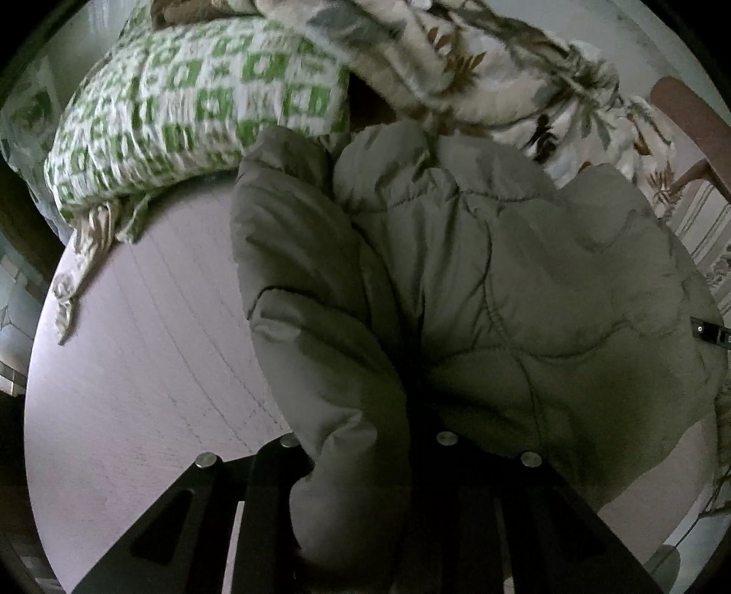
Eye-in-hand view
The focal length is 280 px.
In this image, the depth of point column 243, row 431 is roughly 19.4 centimetres.
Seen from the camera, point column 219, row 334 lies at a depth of 23.4 centimetres.
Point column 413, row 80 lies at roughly 24.5 centimetres from the camera.
